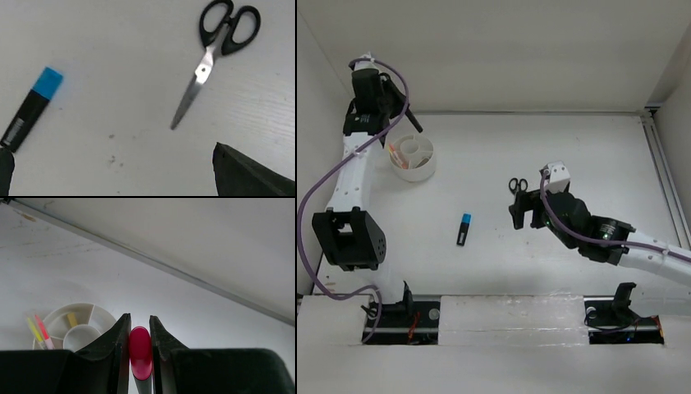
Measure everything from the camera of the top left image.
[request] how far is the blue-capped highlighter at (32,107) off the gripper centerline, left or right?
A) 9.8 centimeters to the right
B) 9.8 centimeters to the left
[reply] B) 9.8 centimeters to the left
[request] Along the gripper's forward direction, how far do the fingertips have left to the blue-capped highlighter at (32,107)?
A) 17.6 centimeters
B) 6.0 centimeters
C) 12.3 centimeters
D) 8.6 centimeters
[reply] A) 17.6 centimeters
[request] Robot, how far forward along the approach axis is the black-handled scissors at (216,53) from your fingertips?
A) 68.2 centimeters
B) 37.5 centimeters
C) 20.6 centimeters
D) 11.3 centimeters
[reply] C) 20.6 centimeters
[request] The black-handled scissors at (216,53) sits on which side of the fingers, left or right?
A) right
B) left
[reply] A) right
